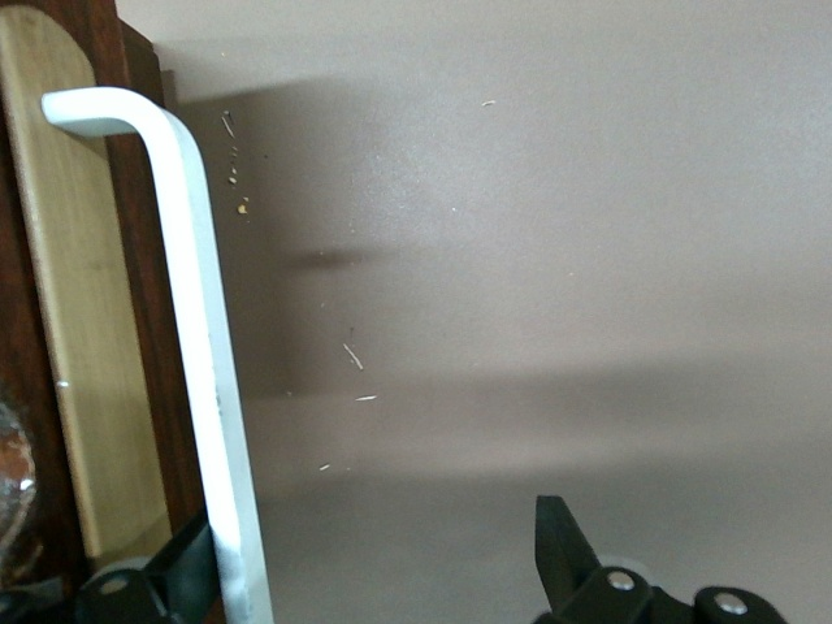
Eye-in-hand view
sideways alignment to the white U-shaped bar handle near 96,111 (inches) = 3 left
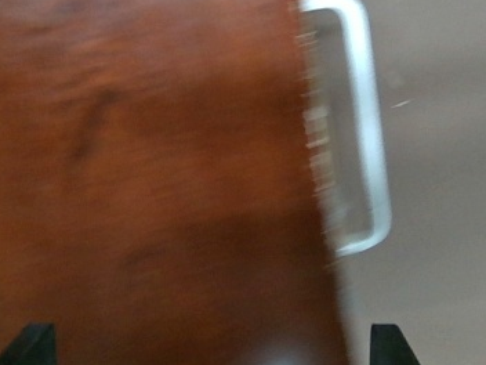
sideways alignment to the handle near 363,83 (inches) = 4 right
